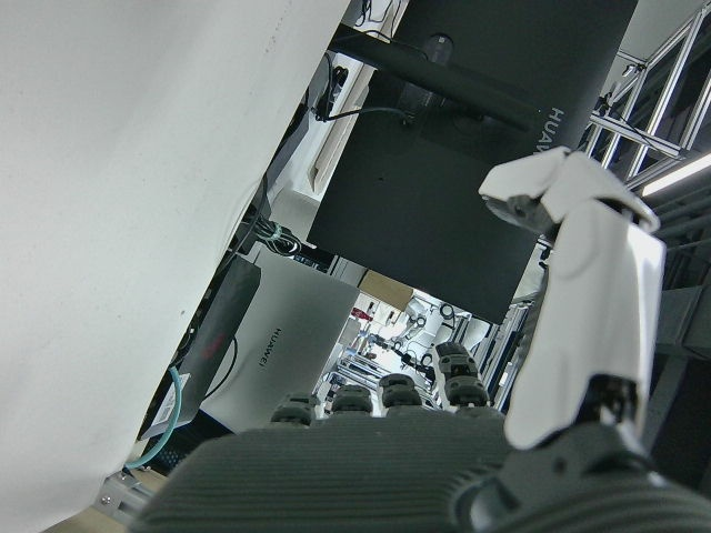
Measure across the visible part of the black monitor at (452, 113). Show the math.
Physical size ≈ 26.5 cm
Edges: (373, 79), (538, 150)
Size in the image = √((538 - 373)² + (150 - 79)²) = 180 px
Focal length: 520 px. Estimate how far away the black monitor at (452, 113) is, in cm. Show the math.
Depth = focal length × physical size / size in the image = 520 × 26.5 / 180 = 76.6 cm
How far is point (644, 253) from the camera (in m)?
0.090
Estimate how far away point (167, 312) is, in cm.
48.3
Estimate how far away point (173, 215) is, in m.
0.413
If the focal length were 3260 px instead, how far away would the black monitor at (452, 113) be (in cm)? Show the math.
Depth = focal length × physical size / size in the image = 3260 × 26.5 / 180 = 479.9 cm
